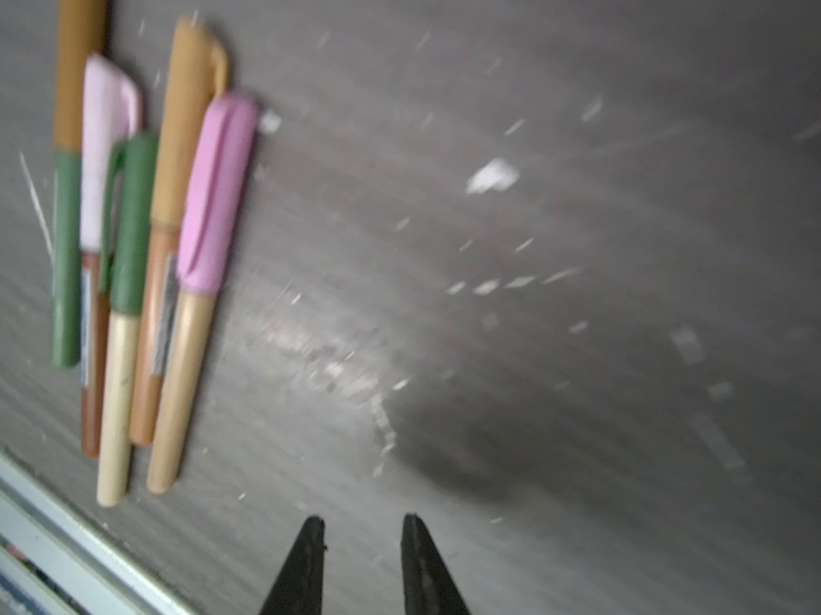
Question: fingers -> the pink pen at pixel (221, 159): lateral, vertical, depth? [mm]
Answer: left 42, up 76, forward 61

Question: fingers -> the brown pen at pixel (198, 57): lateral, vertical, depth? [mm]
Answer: left 48, up 101, forward 73

